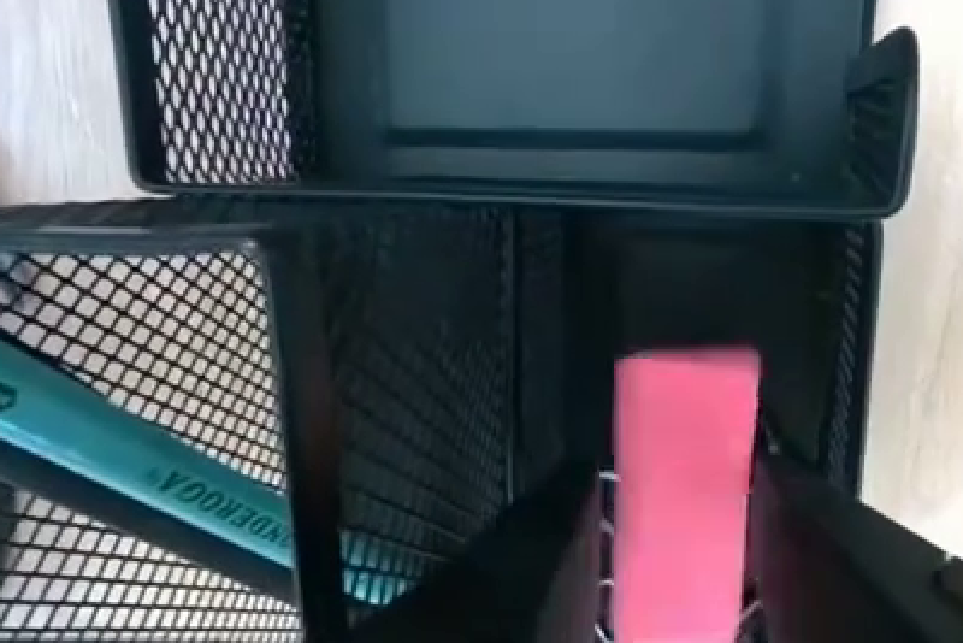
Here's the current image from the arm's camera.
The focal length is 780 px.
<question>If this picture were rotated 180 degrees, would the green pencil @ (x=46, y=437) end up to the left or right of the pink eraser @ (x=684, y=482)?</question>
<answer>right</answer>
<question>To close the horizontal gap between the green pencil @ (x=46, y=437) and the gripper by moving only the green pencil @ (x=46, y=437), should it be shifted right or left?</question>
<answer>right</answer>
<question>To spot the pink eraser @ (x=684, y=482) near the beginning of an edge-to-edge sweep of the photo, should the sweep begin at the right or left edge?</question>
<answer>right</answer>
